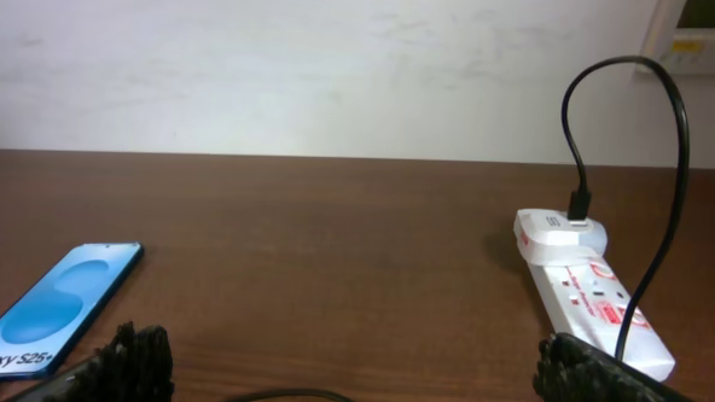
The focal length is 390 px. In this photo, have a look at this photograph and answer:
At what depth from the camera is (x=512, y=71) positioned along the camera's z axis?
55.1 centimetres

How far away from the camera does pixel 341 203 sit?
0.506 meters

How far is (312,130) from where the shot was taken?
24.39 inches

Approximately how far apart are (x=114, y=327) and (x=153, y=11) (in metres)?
0.446

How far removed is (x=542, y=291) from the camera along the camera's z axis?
33.9cm

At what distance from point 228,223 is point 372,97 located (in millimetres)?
280

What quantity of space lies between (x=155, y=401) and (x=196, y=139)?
24.15 inches

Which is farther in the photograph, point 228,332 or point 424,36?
point 424,36

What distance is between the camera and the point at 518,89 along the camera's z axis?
1.846 ft

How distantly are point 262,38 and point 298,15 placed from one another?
0.062 m

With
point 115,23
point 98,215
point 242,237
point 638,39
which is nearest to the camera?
point 242,237

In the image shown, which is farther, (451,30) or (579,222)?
(451,30)

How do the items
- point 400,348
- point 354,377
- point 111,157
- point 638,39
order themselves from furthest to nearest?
point 111,157, point 638,39, point 400,348, point 354,377

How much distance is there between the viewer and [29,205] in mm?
506

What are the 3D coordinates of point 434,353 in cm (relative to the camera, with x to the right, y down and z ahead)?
(5.9, 11.7, 29.8)

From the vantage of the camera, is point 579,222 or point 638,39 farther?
point 638,39

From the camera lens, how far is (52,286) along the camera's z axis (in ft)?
1.170

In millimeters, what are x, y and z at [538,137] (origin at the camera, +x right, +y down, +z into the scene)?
(276, -98, 594)

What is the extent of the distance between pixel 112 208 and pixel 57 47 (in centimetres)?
29.1

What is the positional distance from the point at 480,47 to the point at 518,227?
28.1cm

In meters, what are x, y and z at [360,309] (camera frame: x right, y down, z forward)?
(0.003, 0.094, 0.339)

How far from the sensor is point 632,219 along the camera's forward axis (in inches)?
18.40

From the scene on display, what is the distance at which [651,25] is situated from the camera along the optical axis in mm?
507
